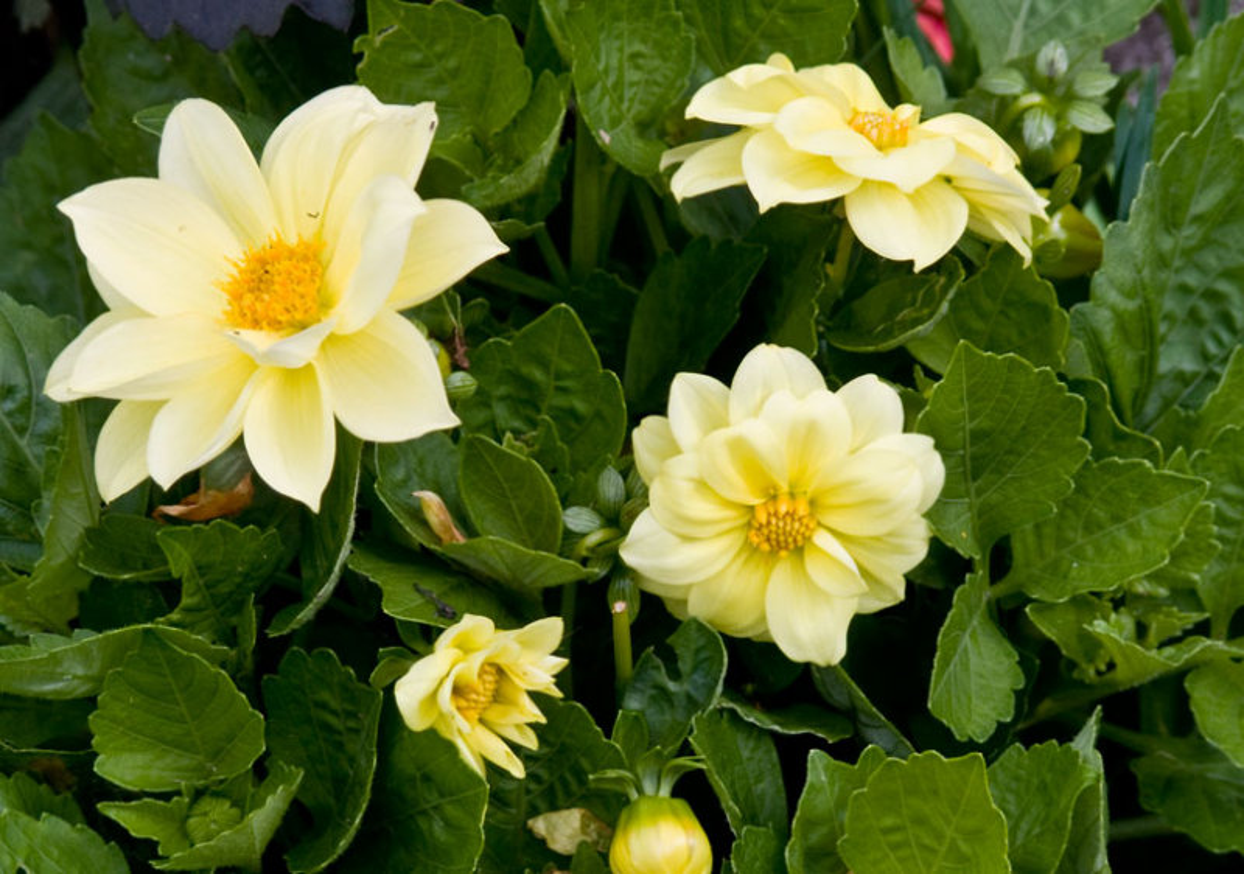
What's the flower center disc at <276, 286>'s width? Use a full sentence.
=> The flower center disc at <276, 286> measures 22 millimeters across.
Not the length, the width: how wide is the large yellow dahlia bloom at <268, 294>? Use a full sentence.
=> The width across the large yellow dahlia bloom at <268, 294> works out to 83 millimeters.
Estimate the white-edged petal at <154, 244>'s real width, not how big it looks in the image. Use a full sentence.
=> Width-wise, the white-edged petal at <154, 244> comes in at 22 millimeters.
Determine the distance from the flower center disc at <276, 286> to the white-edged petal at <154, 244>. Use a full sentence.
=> The 3D distance between the flower center disc at <276, 286> and the white-edged petal at <154, 244> comes to 23 millimeters.
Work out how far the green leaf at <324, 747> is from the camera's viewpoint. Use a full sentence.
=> Relative to the camera, the green leaf at <324, 747> sits at a depth of 450 millimeters.
